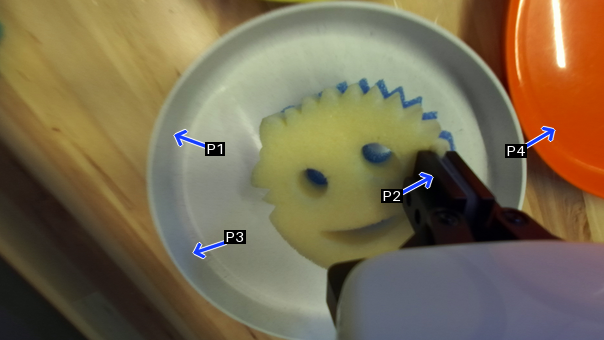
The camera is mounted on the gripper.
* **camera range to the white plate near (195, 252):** 10.5 inches
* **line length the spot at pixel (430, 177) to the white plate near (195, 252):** 7.8 inches
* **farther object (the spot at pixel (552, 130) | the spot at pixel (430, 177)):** The spot at pixel (552, 130)
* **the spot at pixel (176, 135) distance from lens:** 8.8 inches
